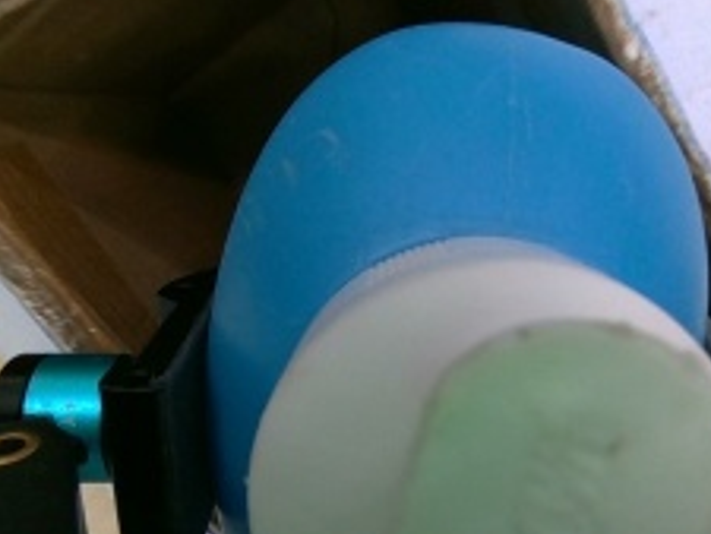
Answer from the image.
Compare pixel (x=58, y=213) with pixel (x=314, y=254): which one is closer to the camera? Answer: The closer one is pixel (x=314, y=254).
Compare pixel (x=153, y=282) with pixel (x=693, y=17): which one is closer to the camera? Answer: The closer one is pixel (x=153, y=282).
Compare pixel (x=289, y=260) with pixel (x=127, y=55): which one is closer to the camera? Answer: The closer one is pixel (x=289, y=260).
what is distance of pixel (x=671, y=80) to the camera Answer: I'd estimate 0.26 meters.
what's the real distance pixel (x=671, y=80) to pixel (x=127, y=55) Answer: They're about 0.20 meters apart.
Based on this photo, what's the distance between pixel (x=314, y=254) and pixel (x=153, y=282)? Answer: Roughly 0.07 meters.
